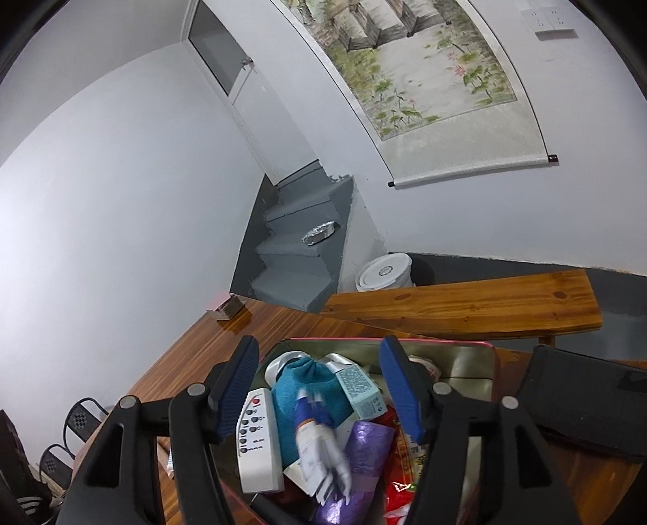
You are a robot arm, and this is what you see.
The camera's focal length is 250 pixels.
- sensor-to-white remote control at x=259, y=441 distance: 166 mm.
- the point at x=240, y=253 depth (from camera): 1926 mm.
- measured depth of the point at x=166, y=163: 1519 mm.
